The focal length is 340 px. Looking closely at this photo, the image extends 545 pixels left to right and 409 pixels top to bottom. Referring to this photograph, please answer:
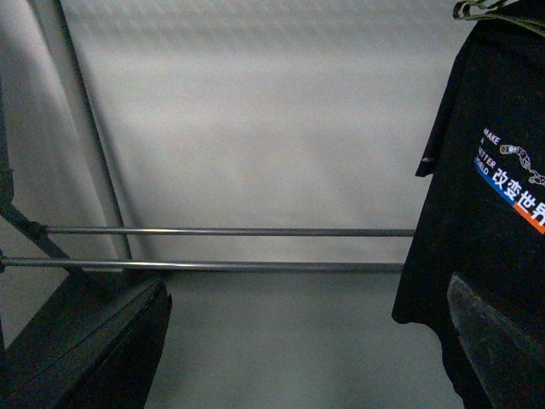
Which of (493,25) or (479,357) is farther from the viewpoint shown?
(493,25)

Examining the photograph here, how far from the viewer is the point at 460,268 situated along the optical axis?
0.724m

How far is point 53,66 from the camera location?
1.173 metres

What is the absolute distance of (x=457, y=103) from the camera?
64.6 centimetres

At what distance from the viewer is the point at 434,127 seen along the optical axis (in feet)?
2.276

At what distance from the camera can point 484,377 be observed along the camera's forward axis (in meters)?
0.086

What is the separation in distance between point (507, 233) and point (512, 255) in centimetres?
3.9

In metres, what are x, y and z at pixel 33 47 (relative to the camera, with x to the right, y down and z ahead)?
(-0.820, -0.554, 1.152)

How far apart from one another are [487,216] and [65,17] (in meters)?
1.437

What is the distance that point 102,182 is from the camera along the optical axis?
1.450 meters

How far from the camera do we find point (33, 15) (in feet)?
3.583

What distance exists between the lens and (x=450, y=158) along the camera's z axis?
69.5 cm

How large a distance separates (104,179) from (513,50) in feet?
4.758

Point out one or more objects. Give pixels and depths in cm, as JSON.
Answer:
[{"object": "black T-shirt", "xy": [493, 195], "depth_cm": 61.8}]

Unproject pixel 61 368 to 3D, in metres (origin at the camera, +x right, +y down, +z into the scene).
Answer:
(-0.042, 0.032, 0.067)

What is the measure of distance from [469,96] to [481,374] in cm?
67.7

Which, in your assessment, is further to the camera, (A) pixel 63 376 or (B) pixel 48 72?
(B) pixel 48 72

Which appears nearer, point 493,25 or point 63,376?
point 63,376
